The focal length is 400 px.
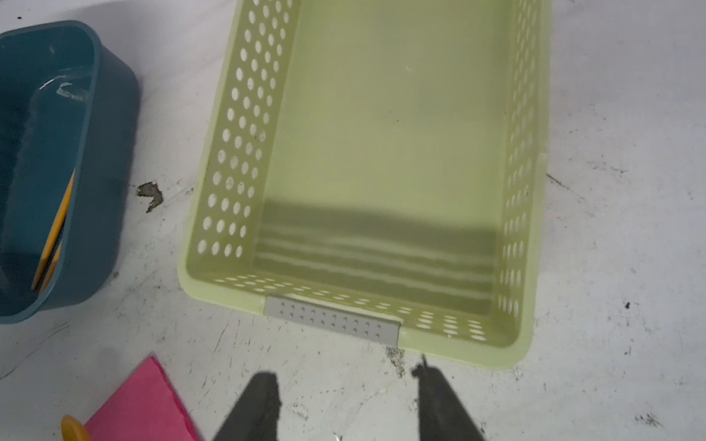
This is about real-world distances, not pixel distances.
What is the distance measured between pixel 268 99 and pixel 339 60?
0.233 feet

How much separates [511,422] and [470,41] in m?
0.259

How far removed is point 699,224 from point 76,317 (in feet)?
1.620

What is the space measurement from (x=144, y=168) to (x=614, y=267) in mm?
394

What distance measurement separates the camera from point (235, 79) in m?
0.280

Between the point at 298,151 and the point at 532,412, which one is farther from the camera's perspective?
the point at 298,151

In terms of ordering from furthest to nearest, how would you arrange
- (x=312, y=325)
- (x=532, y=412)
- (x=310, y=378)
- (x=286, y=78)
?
(x=286, y=78), (x=310, y=378), (x=532, y=412), (x=312, y=325)

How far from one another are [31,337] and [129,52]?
0.274 m

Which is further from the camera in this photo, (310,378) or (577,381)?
(310,378)

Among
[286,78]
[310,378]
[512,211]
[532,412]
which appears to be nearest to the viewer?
[512,211]

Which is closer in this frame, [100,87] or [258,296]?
[258,296]

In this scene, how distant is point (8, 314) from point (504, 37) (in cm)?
44.1

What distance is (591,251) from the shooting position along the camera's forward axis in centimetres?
28.3

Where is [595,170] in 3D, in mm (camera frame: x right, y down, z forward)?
(171, -35, 287)

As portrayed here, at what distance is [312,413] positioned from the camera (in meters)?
0.315

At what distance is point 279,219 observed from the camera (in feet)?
1.098

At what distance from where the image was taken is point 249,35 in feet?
0.945

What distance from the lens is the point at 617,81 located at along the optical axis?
28.9cm

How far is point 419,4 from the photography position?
327 millimetres

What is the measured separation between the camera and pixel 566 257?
28.7 centimetres

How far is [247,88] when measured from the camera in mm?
295

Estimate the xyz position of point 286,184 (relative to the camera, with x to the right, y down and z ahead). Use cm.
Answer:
(-5.7, -3.0, 33.6)

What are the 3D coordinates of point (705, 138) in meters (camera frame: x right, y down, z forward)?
(0.239, -0.053, 0.274)
